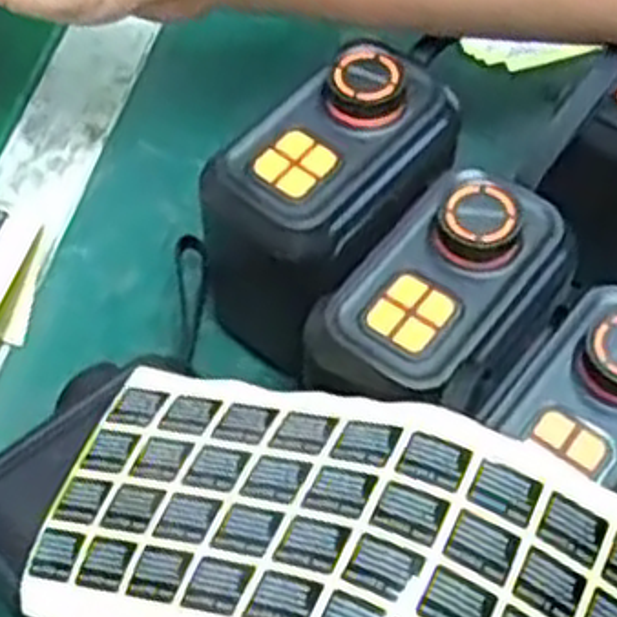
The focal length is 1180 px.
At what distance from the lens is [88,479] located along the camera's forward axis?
349mm

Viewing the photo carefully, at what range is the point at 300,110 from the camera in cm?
38.6

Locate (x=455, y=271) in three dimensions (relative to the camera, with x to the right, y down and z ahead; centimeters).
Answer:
(4.4, -1.1, 35.2)

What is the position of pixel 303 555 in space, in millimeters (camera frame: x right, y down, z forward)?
(-1, 62, 297)

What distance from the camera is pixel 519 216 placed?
35.9 cm

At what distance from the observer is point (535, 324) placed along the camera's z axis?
346 millimetres

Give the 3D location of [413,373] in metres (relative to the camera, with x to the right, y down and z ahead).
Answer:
(0.030, 0.018, 0.334)

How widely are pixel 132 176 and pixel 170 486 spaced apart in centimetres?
19.2

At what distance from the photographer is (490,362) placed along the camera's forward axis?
1.107 ft

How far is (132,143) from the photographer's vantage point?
49.4cm

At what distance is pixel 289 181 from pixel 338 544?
0.125 meters

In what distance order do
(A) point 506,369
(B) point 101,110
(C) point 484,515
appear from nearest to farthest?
(C) point 484,515 → (A) point 506,369 → (B) point 101,110

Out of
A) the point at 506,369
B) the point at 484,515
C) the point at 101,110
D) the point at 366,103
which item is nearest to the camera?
the point at 484,515

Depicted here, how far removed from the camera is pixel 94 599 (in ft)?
1.046

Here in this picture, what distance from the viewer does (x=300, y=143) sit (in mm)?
379

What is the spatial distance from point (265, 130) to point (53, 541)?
0.146m

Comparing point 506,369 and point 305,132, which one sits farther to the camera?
point 305,132

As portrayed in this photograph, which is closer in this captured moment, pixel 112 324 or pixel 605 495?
pixel 605 495

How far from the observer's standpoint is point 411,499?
304mm

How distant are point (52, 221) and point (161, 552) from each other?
0.643 ft

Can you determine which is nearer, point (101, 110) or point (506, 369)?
point (506, 369)

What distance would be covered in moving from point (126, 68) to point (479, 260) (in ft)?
0.737

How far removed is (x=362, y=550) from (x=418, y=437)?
1.45 inches
